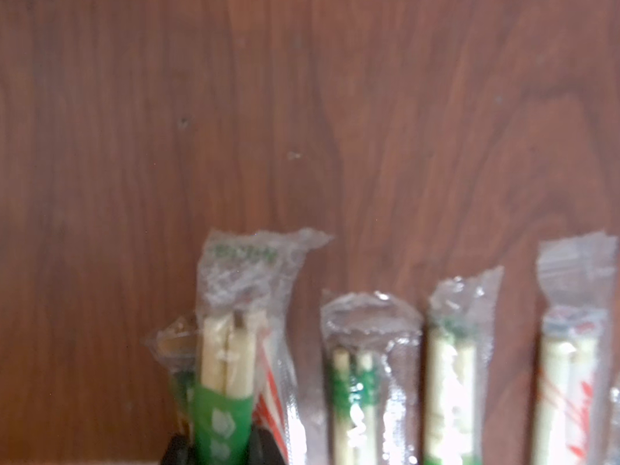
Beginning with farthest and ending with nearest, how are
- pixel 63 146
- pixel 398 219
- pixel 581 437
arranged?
pixel 581 437 > pixel 398 219 > pixel 63 146

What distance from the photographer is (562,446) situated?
0.118m

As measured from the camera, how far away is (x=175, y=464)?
0.075 metres

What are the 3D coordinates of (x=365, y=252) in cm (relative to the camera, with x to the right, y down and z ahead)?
(1.2, 0.4, 9.6)

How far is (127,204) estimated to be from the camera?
0.081m

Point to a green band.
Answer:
(222, 437)

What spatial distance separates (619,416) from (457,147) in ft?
0.262

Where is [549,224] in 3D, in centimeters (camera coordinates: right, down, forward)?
(5.3, -0.2, 10.5)

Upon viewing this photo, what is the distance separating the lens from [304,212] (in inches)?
3.56

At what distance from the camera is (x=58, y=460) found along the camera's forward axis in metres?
0.089

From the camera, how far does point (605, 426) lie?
121mm

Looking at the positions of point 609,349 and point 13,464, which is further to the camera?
point 609,349

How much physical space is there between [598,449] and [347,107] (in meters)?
0.107

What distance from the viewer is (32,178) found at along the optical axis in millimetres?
75

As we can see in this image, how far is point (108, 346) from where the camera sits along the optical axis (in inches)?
3.39

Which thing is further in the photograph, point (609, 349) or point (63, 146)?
point (609, 349)

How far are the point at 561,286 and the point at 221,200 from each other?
0.083 m
